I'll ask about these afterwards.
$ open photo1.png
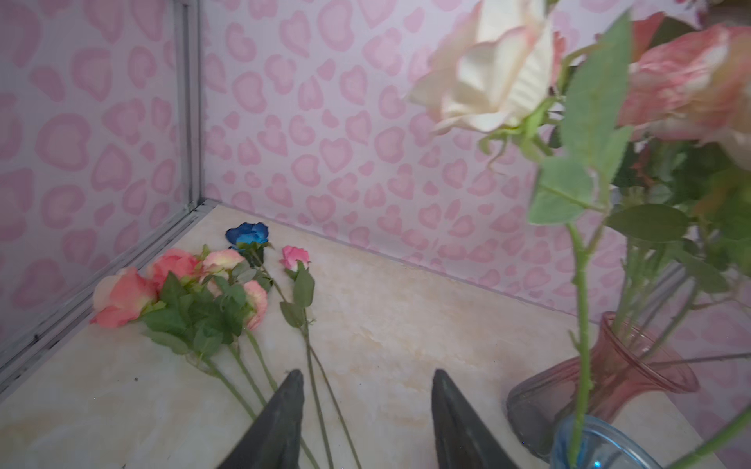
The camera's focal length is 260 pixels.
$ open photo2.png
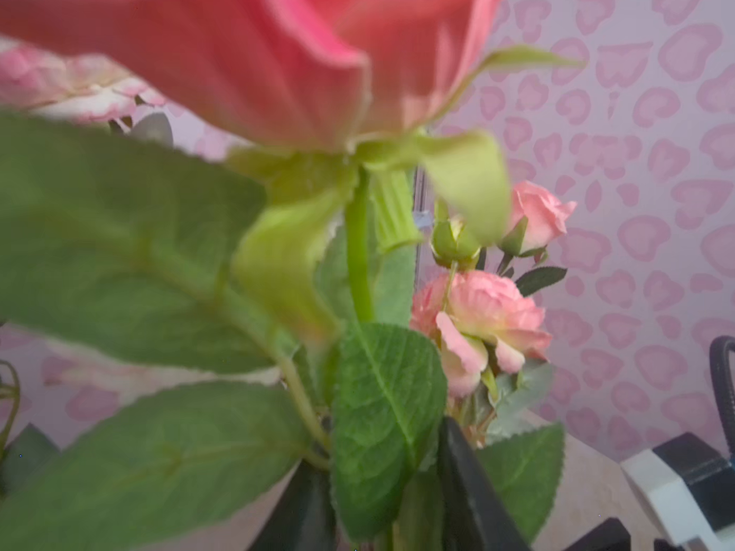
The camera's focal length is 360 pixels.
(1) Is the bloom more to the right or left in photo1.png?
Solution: left
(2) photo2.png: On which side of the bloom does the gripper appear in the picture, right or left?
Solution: left
